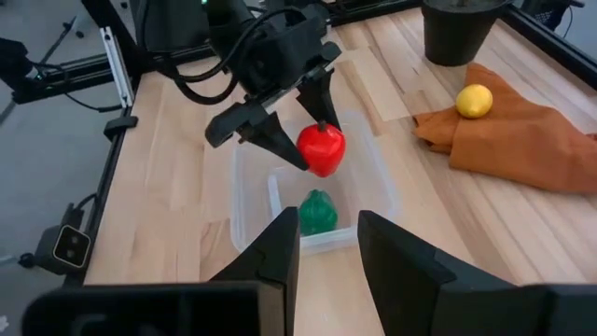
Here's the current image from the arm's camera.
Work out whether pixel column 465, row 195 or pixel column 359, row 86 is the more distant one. pixel column 359, row 86
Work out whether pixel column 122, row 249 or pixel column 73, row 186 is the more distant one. pixel column 73, row 186
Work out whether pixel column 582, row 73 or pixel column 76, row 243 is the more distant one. pixel column 582, row 73
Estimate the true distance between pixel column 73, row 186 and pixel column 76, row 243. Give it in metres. about 1.669 m
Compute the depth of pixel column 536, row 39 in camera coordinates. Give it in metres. about 0.506 m
